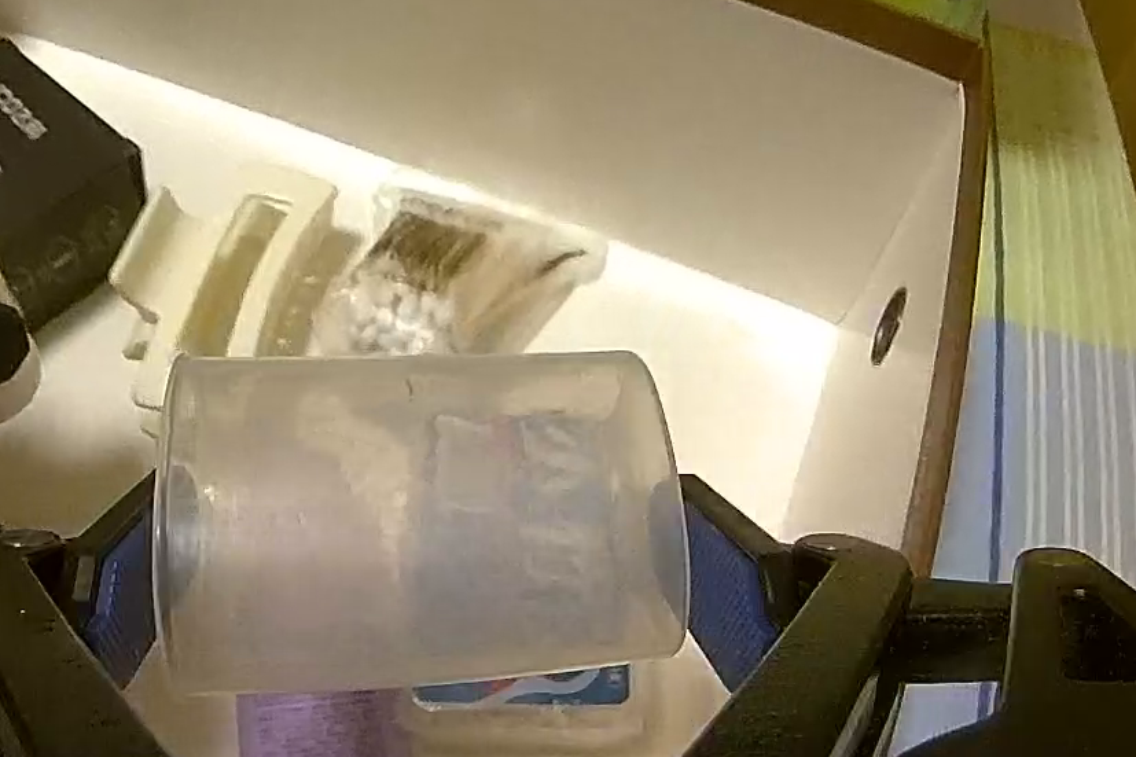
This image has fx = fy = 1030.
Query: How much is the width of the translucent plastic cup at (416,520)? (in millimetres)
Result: 43 millimetres
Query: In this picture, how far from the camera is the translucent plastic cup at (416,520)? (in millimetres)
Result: 121 millimetres
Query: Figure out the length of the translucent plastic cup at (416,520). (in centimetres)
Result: 6 centimetres
